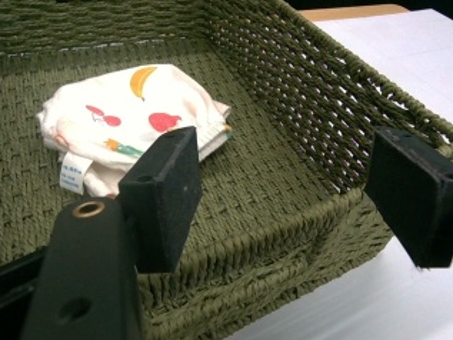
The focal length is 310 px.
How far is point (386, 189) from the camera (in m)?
0.100
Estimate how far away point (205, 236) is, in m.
0.228
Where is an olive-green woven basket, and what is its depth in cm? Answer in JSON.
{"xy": [287, 227], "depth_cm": 12.0}
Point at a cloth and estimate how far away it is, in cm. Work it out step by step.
Position in the image: (107, 113)
Edges: (60, 151), (207, 93)
Apparent span = √((207 − 60)² + (151 − 93)²) = 158 px
Physical span ≈ 13.3 cm
Distance from the camera = focal length × physical span / apparent span = 310 × 13.3 / 158 = 26.1 cm
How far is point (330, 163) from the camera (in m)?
0.266
